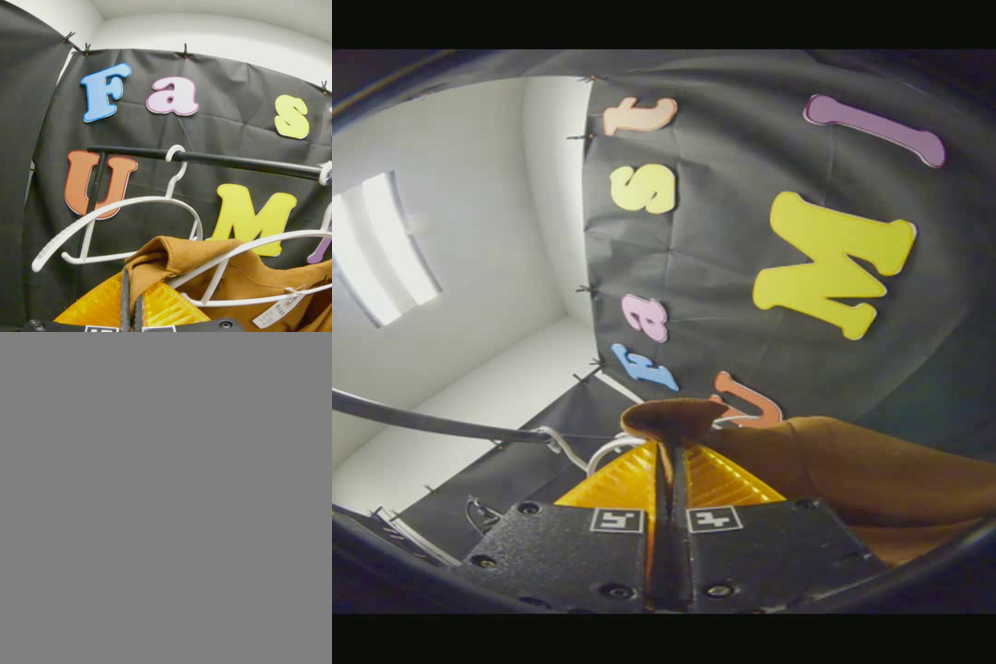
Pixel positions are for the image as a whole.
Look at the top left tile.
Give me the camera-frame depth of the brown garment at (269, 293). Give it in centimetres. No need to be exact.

~16cm

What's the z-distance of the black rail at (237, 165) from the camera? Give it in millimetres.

~241mm

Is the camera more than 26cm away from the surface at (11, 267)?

yes

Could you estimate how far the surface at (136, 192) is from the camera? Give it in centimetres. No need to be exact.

~74cm

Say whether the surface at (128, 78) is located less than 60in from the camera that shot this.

yes

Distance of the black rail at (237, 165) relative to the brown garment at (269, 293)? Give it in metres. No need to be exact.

~0.17m

